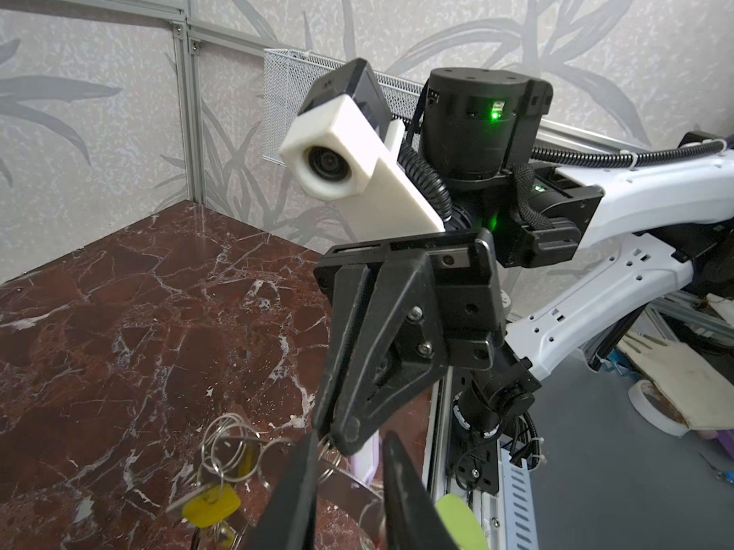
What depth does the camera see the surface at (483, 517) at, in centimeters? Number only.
39.4

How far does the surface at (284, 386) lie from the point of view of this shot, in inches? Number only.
18.2

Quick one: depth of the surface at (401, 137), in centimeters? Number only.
14.6

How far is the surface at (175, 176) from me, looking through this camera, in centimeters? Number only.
76.0

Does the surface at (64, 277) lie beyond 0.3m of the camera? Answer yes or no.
Yes.

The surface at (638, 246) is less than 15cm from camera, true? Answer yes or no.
No.

